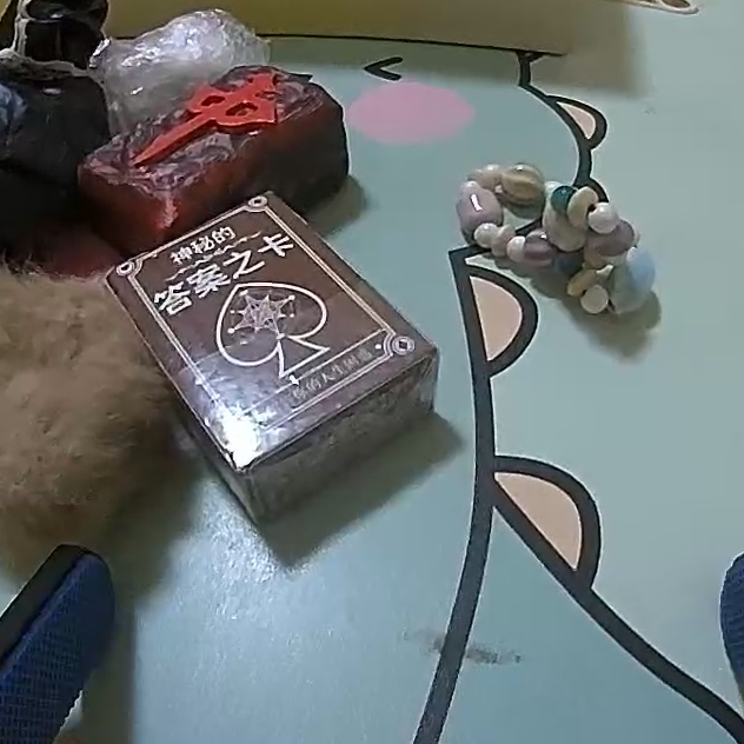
Q: Which statement about distance from the camera is true: the tan pompom is nearer or the dark red block @ (219, 154) is nearer?
A: The tan pompom is nearer
Q: Using pixel coordinates with the origin at the top-left corner, does the dark red block @ (219, 154) have a smaller x value than the tan pompom?
A: No
Q: Does the tan pompom come after or before the image centre in a left-to-right scan?
A: Before
Q: Moving your eyes downward from the top of the picture, which do you hit first: the card deck or the dark red block @ (219, 154)?
A: The dark red block
Q: Suppose the image were accidentally flipped left-to-right. On which side of centre would the black bag @ (13, 137) then be, left or right?
A: Right
Q: For a person standing where the camera is and facing the same way, which hand, left or right, is nearer to the black bag @ (13, 137)?
A: Left
